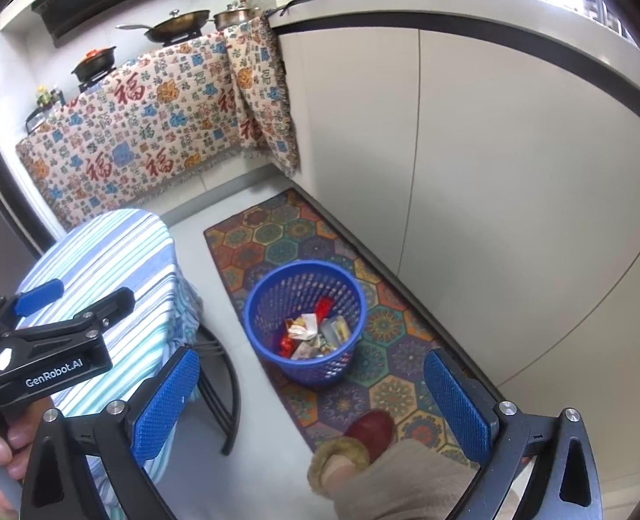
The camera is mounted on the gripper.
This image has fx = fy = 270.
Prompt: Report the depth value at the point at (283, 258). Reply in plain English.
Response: Estimated at 0.966 meters.

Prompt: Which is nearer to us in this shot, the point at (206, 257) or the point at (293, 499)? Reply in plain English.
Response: The point at (293, 499) is closer to the camera.

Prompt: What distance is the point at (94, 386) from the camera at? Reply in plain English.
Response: 0.227 meters, roughly.

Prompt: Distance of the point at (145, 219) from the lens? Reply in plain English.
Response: The camera is 0.460 meters from the point at (145, 219).

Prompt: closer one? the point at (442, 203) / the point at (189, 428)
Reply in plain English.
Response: The point at (442, 203), by the look of it.

